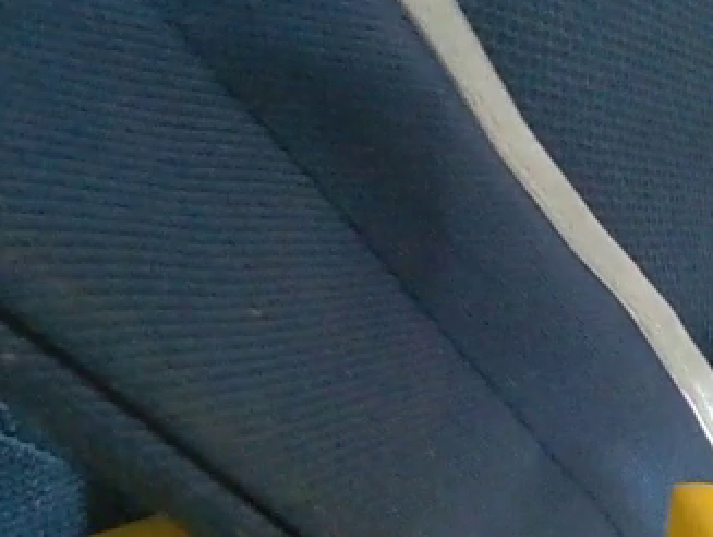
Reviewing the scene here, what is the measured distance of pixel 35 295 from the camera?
0.06m

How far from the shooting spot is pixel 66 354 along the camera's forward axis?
0.06m

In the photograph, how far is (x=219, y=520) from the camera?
0.07 meters

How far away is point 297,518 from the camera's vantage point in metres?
0.07

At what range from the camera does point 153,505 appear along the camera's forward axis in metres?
0.07

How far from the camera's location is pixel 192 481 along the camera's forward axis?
0.225 ft

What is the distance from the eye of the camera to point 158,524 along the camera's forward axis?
3.26 inches
